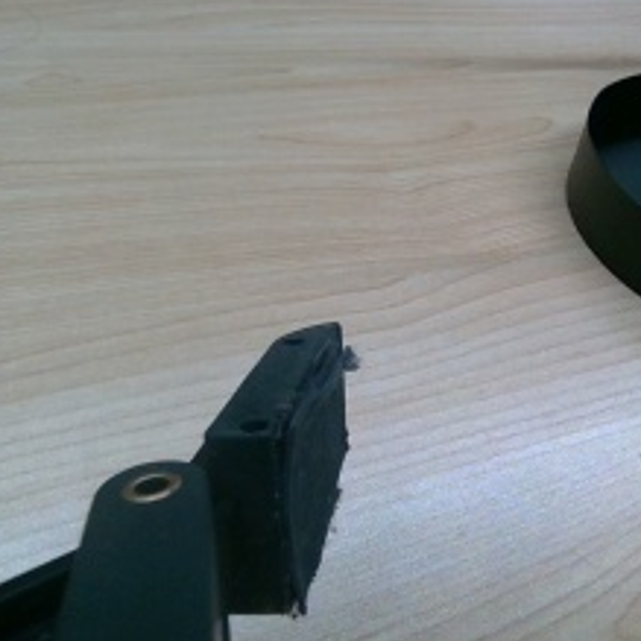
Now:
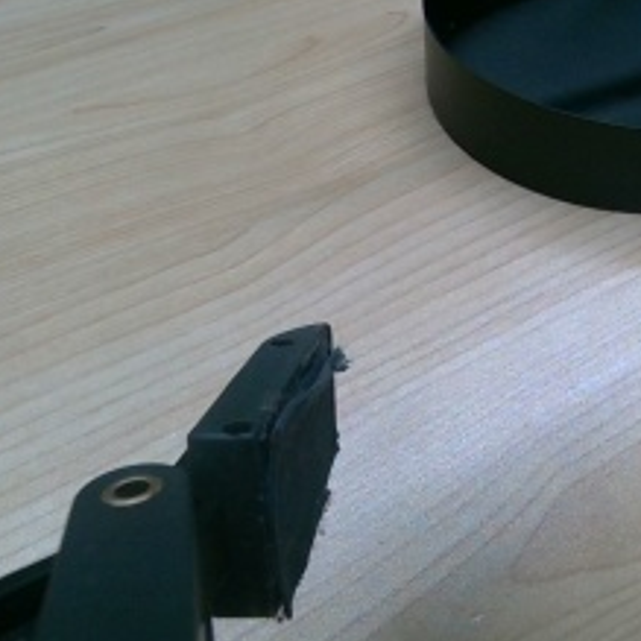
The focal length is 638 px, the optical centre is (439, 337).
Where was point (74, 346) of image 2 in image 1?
[250, 343]
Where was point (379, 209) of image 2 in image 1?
[519, 287]
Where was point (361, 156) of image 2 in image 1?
[506, 237]
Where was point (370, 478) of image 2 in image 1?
[499, 519]
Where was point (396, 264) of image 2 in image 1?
[531, 339]
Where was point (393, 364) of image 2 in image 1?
[524, 425]
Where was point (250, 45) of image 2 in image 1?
[415, 116]
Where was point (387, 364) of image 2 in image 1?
[519, 424]
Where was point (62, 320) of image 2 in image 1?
[241, 317]
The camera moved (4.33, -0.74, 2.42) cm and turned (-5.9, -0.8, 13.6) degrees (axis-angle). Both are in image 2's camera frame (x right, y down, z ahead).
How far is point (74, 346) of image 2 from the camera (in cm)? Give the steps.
In image 1: (250, 343)
Lens distortion: small
With the camera's turn undone = (250, 343) rotated by (5.9, 0.8, -13.6) degrees = (258, 321)
Parallax in x = 258 - 74 = 184 px
Pixels from centre = 258 - 439 = -181 px
Depth = (focal length * move right - pixels from centre * move ahead) / parallax = (638 * 4.33 - (-181) * 2.42) / 184 = (2762.54 - (-438.02)) / 184 = 3200.56 / 184 = 17.4 cm
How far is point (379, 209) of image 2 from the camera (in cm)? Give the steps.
In image 1: (519, 287)
Lens distortion: small
With the camera's turn undone = (519, 287) rotated by (5.9, 0.8, -13.6) degrees = (507, 202)
Parallax in x = 507 - 379 = 128 px
Pixels from centre = 507 - 439 = 68 px
Depth = (focal length * move right - pixels from centre * move ahead) / parallax = (638 * 4.33 - 68 * 2.42) / 128 = (2762.54 - 164.56) / 128 = 2597.98 / 128 = 20.3 cm
